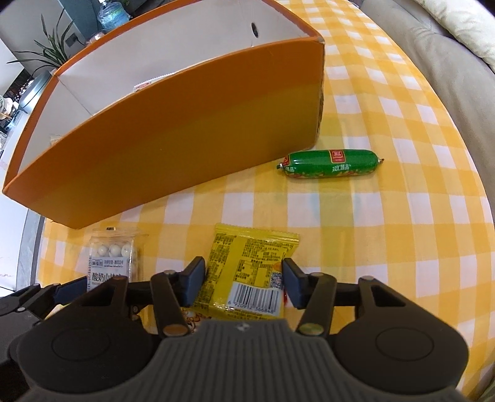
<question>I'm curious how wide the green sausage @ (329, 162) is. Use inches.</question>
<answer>0.9</answer>
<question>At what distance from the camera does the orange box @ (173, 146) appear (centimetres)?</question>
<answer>15.9</answer>
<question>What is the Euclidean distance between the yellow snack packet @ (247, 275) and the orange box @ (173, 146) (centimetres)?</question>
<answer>10.4</answer>
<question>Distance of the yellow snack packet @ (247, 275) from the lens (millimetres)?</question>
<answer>133</answer>
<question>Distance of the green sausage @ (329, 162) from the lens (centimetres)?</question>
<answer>17.8</answer>
